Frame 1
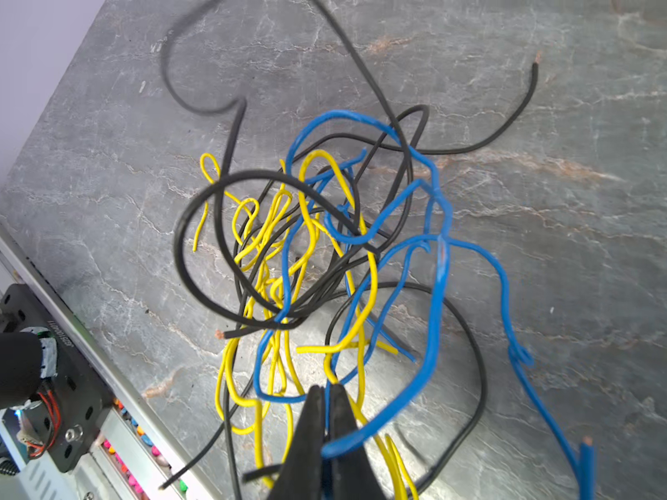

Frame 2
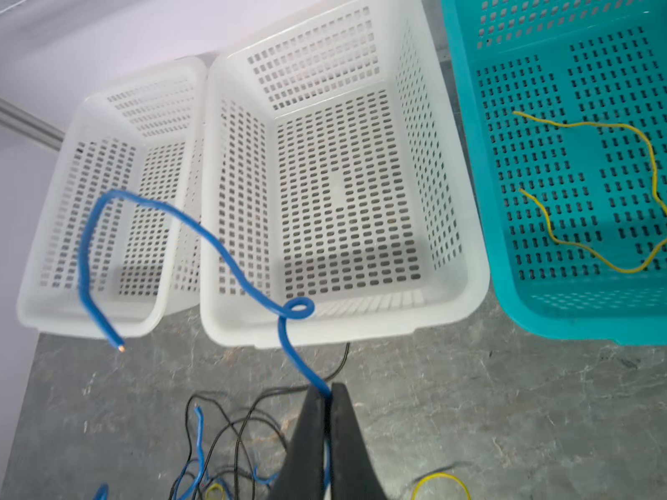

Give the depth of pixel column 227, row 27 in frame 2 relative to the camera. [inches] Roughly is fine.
14
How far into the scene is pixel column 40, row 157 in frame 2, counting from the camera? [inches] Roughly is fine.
22
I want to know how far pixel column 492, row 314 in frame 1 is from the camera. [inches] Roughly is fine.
7
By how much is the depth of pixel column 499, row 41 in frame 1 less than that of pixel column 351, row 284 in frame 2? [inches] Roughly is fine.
6
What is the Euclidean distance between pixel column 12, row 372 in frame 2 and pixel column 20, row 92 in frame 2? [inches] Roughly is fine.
19
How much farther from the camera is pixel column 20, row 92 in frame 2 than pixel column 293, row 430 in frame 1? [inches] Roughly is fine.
16
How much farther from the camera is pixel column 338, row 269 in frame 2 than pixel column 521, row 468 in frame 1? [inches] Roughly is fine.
7
